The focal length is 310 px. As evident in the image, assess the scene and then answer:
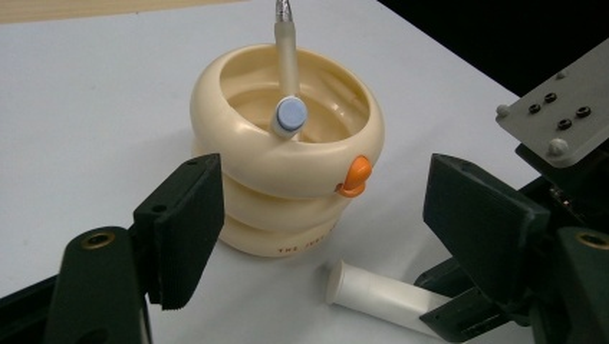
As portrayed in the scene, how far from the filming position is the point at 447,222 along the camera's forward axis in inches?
3.76

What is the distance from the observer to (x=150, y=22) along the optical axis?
1.108 feet

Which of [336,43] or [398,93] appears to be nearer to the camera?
[398,93]

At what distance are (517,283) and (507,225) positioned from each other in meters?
0.014

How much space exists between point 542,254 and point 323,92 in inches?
6.15

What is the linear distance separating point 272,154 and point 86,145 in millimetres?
169

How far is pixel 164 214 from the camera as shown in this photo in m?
0.070

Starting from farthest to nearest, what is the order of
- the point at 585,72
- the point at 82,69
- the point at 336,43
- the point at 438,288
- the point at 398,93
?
1. the point at 336,43
2. the point at 398,93
3. the point at 82,69
4. the point at 438,288
5. the point at 585,72

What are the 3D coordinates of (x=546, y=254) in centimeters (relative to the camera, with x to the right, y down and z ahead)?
(5.4, 1.8, 6.8)

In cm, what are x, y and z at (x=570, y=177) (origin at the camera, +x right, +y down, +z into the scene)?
(12.1, 0.2, 14.0)

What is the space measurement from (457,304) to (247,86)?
0.578ft

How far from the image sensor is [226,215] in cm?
17.8

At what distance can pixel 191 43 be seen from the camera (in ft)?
1.088

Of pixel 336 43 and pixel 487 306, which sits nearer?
pixel 487 306

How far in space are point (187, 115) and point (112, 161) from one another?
71 mm

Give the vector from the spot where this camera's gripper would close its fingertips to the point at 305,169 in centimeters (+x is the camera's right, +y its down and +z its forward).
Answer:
(-1.0, -0.3, 2.3)

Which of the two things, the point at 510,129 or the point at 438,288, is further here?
the point at 438,288

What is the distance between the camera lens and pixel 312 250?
214 millimetres

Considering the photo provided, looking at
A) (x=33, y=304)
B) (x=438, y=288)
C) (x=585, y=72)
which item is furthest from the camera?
(x=438, y=288)

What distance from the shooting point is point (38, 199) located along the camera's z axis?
190 millimetres

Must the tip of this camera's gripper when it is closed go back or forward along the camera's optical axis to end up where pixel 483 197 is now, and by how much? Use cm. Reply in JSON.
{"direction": "back", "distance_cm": 3.1}

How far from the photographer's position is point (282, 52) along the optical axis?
17.3 cm

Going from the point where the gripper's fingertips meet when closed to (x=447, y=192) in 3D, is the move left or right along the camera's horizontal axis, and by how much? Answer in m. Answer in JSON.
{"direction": "right", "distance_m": 0.034}

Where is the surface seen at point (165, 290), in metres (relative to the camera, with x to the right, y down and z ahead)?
(-0.033, 0.028, 0.073)

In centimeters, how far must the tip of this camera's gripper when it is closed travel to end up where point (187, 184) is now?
5.0

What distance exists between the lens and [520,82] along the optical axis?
0.698 meters

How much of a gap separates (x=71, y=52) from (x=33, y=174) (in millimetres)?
140
